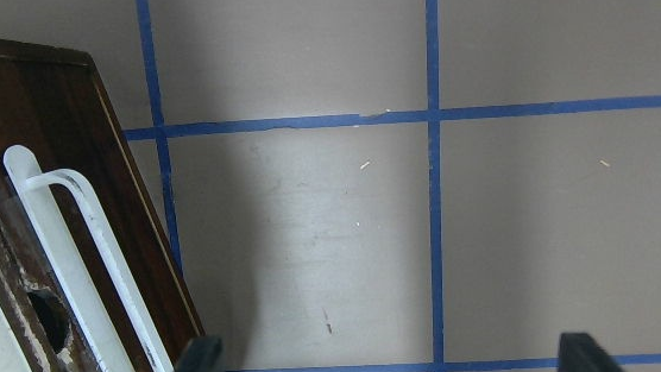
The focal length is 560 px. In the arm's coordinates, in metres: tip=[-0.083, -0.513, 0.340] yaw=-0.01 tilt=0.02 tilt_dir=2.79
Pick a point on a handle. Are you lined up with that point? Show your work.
Handle: pixel (32, 183)
Spot straight below the gripper: (379, 180)
Error right in the image: about -0.205 m
Error up in the image: about 0.025 m
Image right, in the arm's axes = (cos(yaw), sin(yaw)) = (cos(-0.01), sin(-0.01)) = (1.000, -0.010)
Image up, in the arm's axes = (-sin(yaw), cos(yaw)) = (0.010, 1.000)
Move = error right * image right + error up * image up = -0.205 * (1.000, -0.010) + 0.025 * (0.010, 1.000) = (-0.205, 0.027) m
Target = tip + move = (-0.083, -0.513) + (-0.205, 0.027) = (-0.288, -0.486) m
Distance to move = sqrt((-0.205)^2 + 0.027^2) = 0.207 m
Lined up (within 0.02 m)? 0.207 >= 0.02, so no
